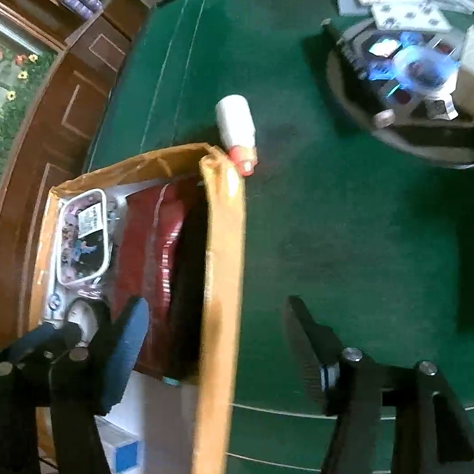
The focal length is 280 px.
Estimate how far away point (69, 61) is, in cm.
95.6
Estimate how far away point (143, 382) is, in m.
0.204
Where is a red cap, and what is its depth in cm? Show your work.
Pixel: (244, 161)
Endpoints: (238, 145), (252, 172)
Apparent span = sqrt((252 - 238)^2 + (172 - 145)^2) = 30 px
Actual span: about 2.4 cm
Distance = focal length * actual span / apparent span = 280 * 2.4 / 30 = 22.4 cm
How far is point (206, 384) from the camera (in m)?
0.144
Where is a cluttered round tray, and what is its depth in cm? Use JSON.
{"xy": [415, 104], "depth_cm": 16.0}
